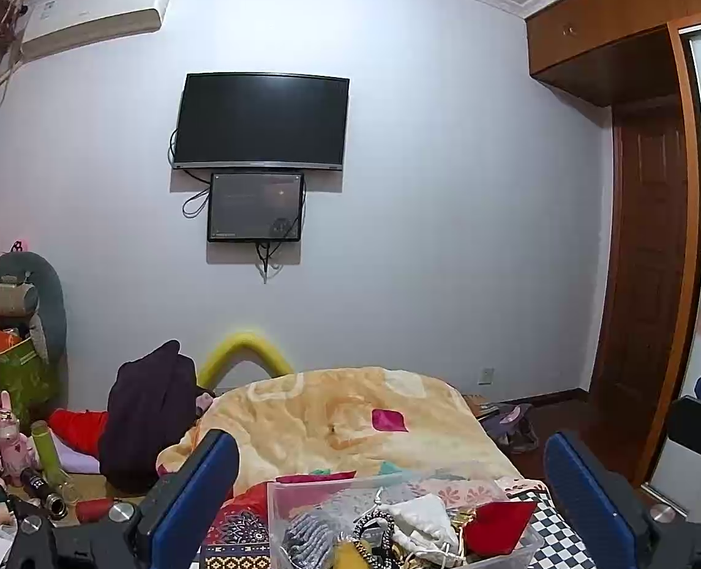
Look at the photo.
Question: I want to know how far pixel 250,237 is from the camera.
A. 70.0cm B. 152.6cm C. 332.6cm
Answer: B. 152.6cm

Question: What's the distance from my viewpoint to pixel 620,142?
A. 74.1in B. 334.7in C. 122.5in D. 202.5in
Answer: A. 74.1in

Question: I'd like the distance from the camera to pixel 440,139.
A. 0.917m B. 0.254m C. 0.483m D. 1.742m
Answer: D. 1.742m

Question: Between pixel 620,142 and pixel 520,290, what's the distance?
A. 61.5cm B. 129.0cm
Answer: B. 129.0cm

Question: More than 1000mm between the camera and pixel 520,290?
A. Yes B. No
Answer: A. Yes

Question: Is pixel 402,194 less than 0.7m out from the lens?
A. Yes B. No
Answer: B. No

